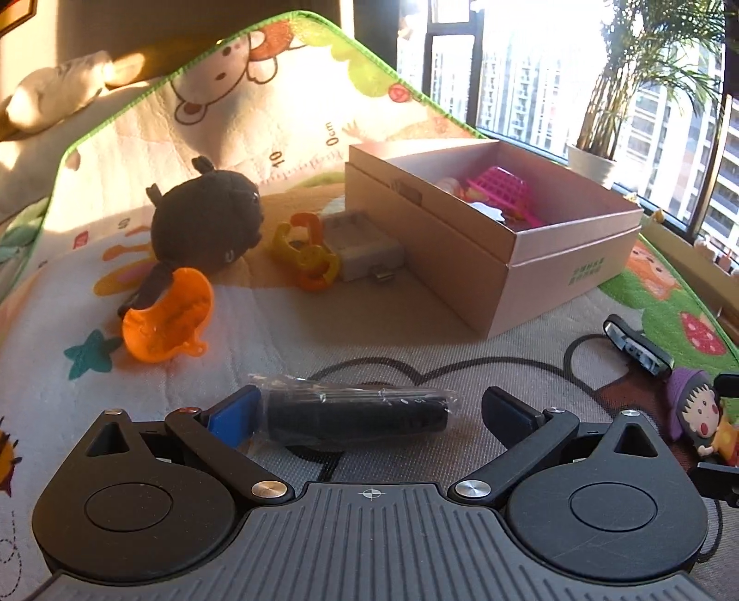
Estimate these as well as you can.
Operator: farther from camera: the surface at <94, 231> than the surface at <298, 268>?
Robot: Yes.
Operator: farther from camera: the surface at <109, 325> than the surface at <154, 105>?
Robot: No.
Operator: farther from camera: the surface at <508, 359> than the surface at <473, 194>?
Robot: No.
Operator: Work out how far the surface at <593, 301> is from the camera's viewpoint.
Robot: 231 mm.
Operator: How far is the surface at <109, 325> located from the surface at <473, 194>?
Robot: 329 mm.
